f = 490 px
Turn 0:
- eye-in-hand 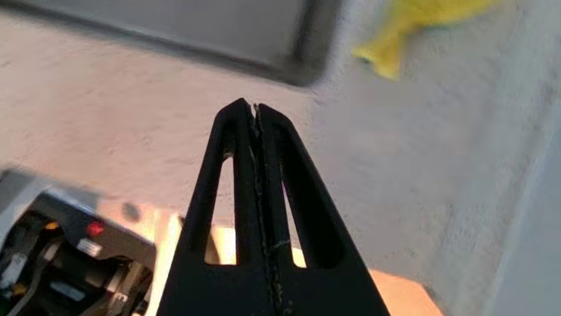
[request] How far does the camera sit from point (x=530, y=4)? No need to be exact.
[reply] 0.31 m.
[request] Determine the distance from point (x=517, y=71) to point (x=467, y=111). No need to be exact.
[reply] 0.04 m.
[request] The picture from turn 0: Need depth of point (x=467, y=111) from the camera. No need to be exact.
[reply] 0.32 m.
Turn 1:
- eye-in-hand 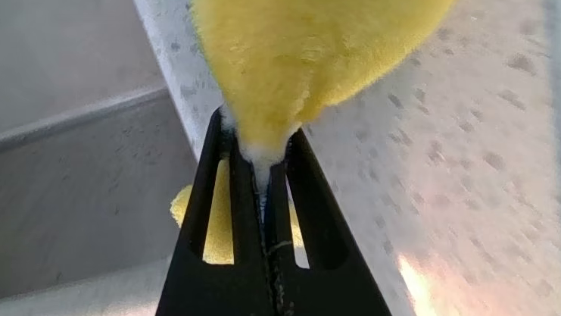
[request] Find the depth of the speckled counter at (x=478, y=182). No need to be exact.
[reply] 0.15 m.
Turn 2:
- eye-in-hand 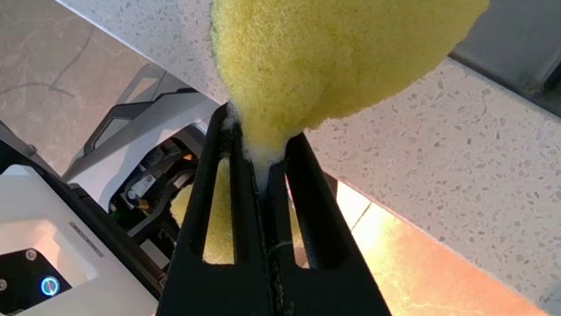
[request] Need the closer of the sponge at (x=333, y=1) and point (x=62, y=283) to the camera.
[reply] The sponge at (x=333, y=1).
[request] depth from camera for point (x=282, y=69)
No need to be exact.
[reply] 0.10 m.
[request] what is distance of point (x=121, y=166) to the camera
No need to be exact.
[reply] 1.06 m.
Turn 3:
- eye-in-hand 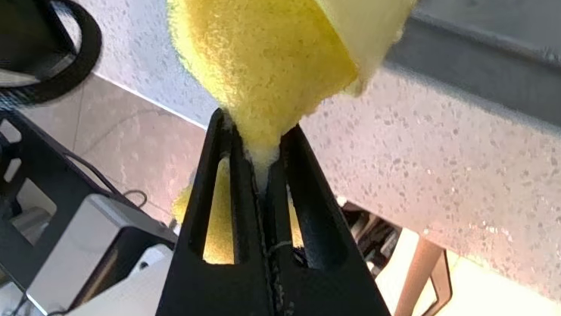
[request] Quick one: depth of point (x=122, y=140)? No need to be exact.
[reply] 1.58 m.
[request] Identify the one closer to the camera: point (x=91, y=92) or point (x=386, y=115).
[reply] Point (x=386, y=115).
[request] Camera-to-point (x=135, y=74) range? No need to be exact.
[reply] 0.42 m.
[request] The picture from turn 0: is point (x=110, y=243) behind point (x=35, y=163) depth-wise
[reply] Yep.
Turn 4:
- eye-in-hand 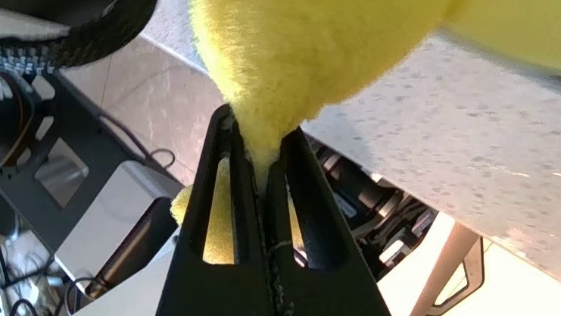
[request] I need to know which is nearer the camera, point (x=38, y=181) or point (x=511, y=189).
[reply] Point (x=511, y=189).
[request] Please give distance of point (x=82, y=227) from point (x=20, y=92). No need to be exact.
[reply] 0.16 m.
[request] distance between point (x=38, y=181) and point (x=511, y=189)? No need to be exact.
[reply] 0.45 m.
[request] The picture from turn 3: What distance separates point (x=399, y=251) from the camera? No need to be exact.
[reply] 1.04 m.
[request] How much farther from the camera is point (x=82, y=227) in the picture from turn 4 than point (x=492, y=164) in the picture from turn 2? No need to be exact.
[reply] 0.17 m.
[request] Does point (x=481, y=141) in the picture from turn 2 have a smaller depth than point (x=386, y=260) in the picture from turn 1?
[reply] Nope.
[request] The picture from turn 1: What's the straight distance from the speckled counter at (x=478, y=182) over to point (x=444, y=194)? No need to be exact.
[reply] 0.01 m.
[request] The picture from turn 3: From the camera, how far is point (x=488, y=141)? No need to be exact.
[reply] 0.32 m.
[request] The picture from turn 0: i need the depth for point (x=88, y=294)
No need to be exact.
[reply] 0.98 m.
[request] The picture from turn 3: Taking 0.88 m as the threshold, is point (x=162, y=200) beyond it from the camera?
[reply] Yep.
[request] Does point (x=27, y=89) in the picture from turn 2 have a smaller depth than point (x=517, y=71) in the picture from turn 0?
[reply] Nope.
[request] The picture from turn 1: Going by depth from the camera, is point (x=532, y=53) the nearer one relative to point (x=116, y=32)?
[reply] Yep.
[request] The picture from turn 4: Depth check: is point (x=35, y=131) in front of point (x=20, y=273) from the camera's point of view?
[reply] Yep.
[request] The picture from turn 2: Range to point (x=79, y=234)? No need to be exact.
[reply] 0.39 m.
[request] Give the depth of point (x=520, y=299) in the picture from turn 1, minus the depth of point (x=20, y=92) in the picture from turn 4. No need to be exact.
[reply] -0.31 m.
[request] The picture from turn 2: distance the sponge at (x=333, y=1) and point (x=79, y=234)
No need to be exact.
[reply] 0.35 m.
